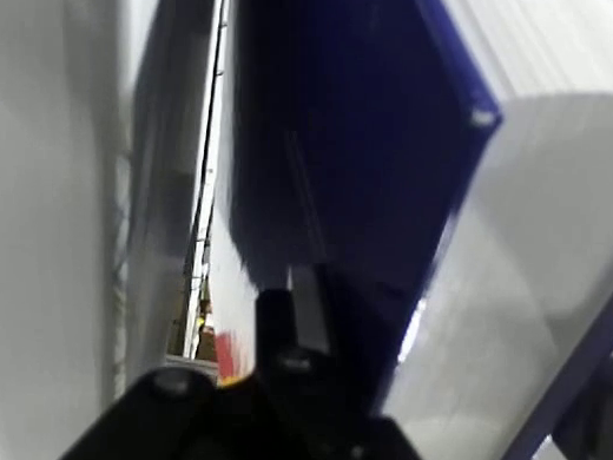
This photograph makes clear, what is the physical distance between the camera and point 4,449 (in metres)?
0.197

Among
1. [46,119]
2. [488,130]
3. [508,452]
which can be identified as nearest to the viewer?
[488,130]

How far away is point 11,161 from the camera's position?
125mm

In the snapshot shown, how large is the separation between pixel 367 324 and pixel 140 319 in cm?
6.5

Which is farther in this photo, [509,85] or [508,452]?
[508,452]

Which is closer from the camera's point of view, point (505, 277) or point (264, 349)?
point (505, 277)

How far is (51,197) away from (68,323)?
0.109 ft

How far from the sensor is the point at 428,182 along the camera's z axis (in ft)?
0.338

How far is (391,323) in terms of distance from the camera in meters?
0.119

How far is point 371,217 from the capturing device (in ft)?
0.413

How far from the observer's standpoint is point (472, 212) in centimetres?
10.0

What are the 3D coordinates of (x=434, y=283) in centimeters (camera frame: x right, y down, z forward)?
(1.6, 0.7, 10.9)

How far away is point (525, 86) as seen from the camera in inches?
3.59

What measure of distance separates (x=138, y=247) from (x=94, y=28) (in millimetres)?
51

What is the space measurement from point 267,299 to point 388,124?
2.01 inches

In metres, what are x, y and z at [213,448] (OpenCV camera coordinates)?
(-0.012, 0.029, 0.114)

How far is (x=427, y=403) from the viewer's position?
130 millimetres

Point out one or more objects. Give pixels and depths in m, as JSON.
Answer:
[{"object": "blue book", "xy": [577, 263], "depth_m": 0.109}]
